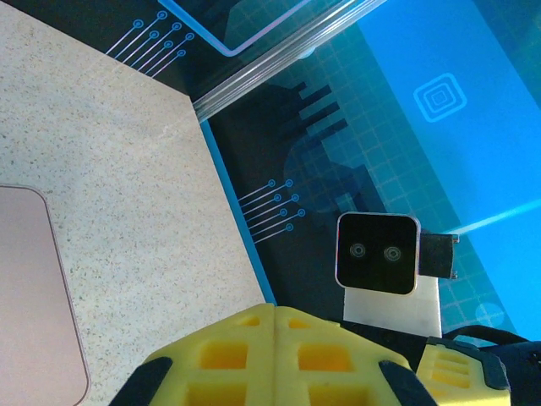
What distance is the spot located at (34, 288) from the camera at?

approximately 0.243 m

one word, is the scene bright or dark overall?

Bright

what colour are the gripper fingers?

Yellow with black edges

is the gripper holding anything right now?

No, the gripper's jaws look closed with nothing visible in them.

